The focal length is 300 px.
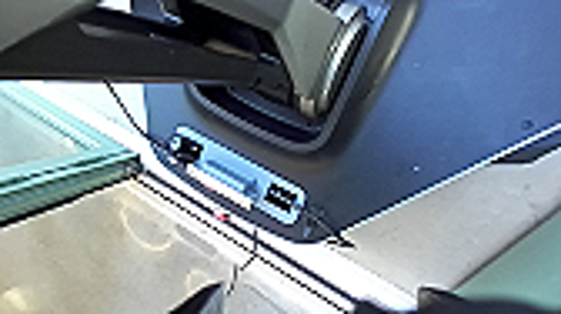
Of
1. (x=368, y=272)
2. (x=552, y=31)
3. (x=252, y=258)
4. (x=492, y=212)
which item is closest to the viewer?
(x=552, y=31)

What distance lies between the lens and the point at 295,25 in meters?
0.227

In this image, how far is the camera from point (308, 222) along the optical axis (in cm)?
38.9

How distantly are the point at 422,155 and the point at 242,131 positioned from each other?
0.226 metres

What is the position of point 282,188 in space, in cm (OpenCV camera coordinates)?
(0.3, 4.1, 39.7)

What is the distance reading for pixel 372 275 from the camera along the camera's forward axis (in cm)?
69.3

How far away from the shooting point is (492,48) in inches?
12.29

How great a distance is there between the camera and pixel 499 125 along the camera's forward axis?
0.316 meters

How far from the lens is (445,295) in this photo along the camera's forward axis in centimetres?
9.2

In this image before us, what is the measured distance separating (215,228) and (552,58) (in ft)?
2.600

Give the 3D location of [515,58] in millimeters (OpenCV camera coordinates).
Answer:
(242, -102, 308)

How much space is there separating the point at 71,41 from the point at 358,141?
0.302m

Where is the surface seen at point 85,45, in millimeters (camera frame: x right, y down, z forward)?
(-72, -42, 111)

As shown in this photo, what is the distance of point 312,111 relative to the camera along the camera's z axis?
32.2cm

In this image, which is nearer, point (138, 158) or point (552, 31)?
point (552, 31)

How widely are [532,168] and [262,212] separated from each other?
18.64 inches

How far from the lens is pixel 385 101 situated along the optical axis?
13.53 inches

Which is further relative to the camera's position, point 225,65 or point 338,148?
point 338,148

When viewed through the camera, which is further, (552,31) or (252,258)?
(252,258)

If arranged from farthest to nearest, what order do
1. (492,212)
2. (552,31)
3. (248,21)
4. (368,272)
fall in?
1. (368,272)
2. (492,212)
3. (552,31)
4. (248,21)

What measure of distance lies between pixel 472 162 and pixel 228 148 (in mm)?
299

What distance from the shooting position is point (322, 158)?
373mm

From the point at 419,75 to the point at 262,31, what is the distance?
196 mm
